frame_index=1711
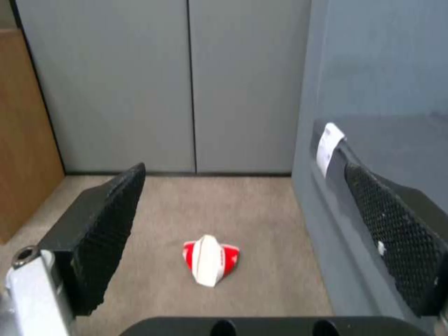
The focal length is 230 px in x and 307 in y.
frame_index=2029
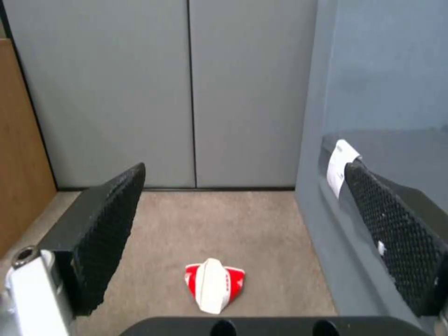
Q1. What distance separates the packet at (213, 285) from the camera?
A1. The range from the camera to the packet at (213, 285) is 23 inches.

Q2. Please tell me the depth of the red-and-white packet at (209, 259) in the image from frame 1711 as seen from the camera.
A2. The z-distance from the camera to the red-and-white packet at (209, 259) in the image from frame 1711 is 25 inches.

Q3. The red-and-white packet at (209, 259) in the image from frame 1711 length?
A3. Physically, the red-and-white packet at (209, 259) in the image from frame 1711 is about 6 inches in length.

